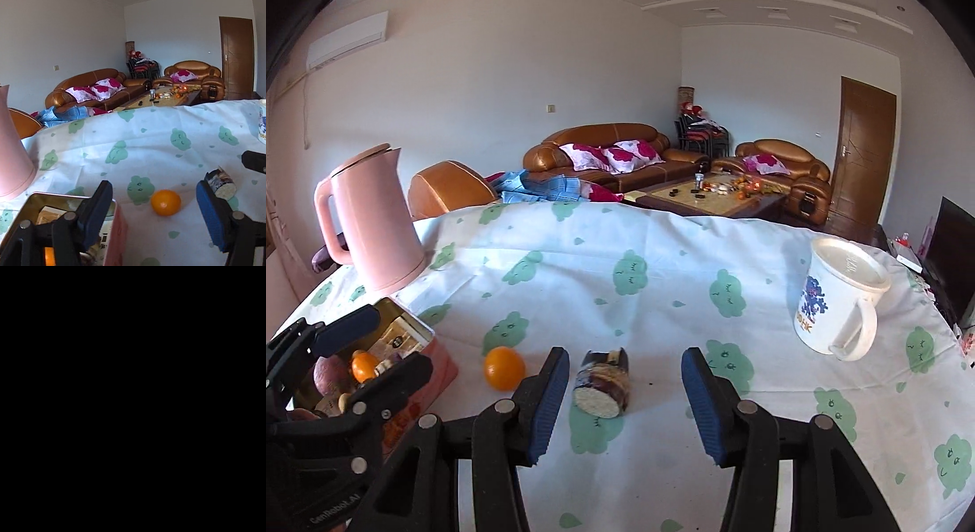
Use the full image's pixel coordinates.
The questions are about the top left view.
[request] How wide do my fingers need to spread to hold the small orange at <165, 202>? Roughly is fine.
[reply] 4 centimetres
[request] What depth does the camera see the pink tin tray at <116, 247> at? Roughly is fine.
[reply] 14 centimetres
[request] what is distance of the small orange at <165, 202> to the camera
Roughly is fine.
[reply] 20 centimetres
